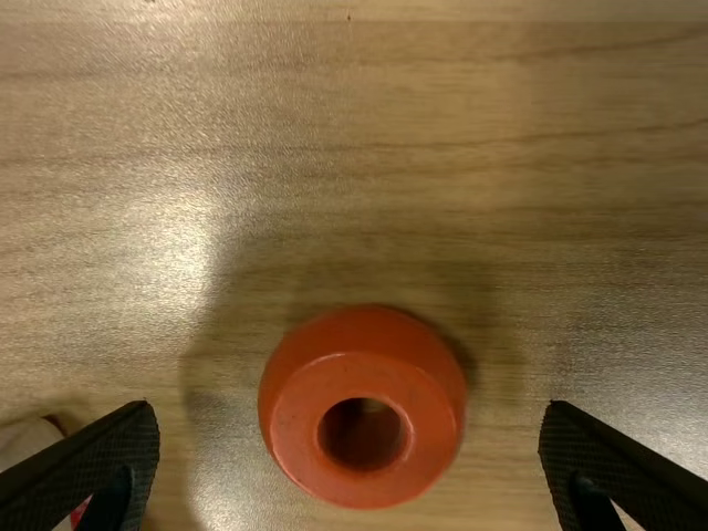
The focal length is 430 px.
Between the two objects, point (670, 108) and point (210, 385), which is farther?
point (210, 385)

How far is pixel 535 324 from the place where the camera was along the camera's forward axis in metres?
0.097

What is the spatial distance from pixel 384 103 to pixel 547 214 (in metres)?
0.041

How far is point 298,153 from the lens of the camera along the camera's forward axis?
0.291 feet

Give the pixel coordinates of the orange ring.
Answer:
(426, 382)

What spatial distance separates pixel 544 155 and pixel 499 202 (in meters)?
0.013

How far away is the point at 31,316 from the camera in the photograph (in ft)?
0.337

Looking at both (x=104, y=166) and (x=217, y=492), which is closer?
(x=104, y=166)

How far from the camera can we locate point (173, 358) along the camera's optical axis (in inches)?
4.10

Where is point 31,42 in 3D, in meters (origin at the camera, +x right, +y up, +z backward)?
(-0.063, 0.045, -0.085)

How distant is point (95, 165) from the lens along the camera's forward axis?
0.300 feet

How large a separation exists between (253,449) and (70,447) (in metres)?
0.049

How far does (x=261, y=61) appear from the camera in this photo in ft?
0.275

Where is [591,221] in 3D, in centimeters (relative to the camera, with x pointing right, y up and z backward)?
(5.1, 1.0, -9.0)

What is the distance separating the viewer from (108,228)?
95mm

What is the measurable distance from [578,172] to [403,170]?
36mm

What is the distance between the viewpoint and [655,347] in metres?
0.097
